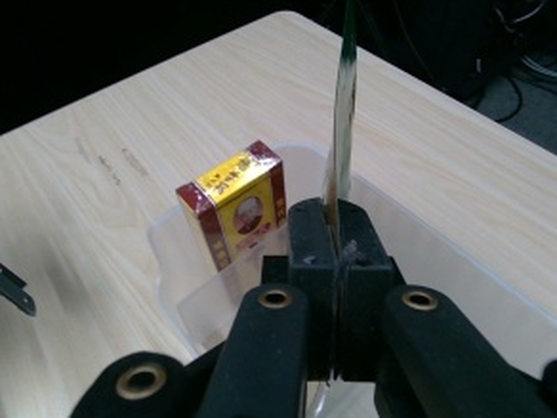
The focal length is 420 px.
Input: Say the depth of the surface at (180, 73).
Output: The surface at (180, 73) sits about 51.5 centimeters away.
Input: The surface at (233, 115) — depth?
Output: 45.9 centimeters from the camera.
Input: Where along the depth axis is the surface at (474, 313), counting from the camera?
Output: That's 24.6 centimeters.
